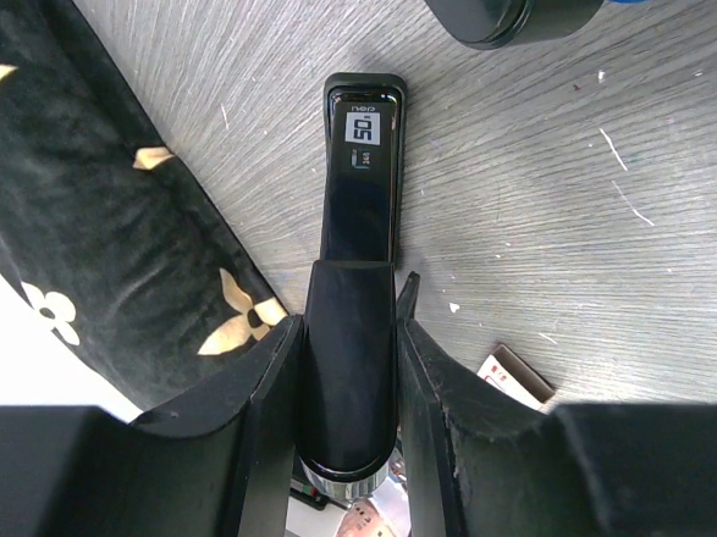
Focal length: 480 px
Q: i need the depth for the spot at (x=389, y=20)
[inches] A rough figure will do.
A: 8 inches.
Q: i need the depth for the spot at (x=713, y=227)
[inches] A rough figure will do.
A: 6 inches.
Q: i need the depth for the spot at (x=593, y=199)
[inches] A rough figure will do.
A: 7 inches.
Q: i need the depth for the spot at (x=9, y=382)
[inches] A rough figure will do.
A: 28 inches.
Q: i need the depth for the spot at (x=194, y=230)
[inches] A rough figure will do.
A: 23 inches.
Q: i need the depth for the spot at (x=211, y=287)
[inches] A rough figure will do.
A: 23 inches.
